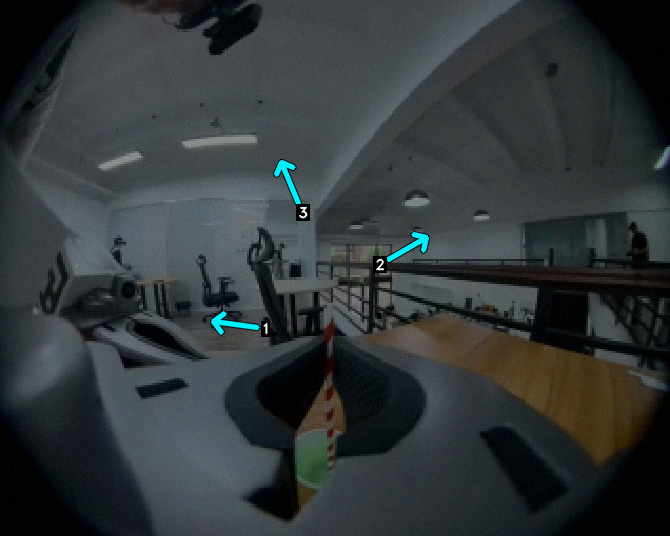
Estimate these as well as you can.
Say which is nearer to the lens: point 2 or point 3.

Point 3, I think.

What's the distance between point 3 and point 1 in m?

Best guess: 3.64 m.

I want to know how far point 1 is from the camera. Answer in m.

Approximately 2.40 m.

